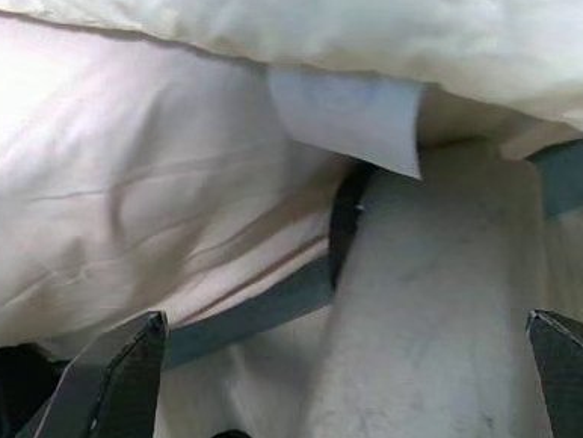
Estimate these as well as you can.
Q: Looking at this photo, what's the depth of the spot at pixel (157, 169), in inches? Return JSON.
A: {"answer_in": 10.9}
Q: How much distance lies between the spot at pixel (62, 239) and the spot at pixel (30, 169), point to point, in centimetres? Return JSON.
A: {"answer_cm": 3.5}
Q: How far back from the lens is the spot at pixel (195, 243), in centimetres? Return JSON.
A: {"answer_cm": 31.4}
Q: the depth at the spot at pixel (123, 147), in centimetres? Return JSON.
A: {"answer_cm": 26.7}
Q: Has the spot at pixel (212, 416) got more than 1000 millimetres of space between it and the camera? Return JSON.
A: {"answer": false}
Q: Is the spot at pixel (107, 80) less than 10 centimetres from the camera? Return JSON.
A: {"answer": false}
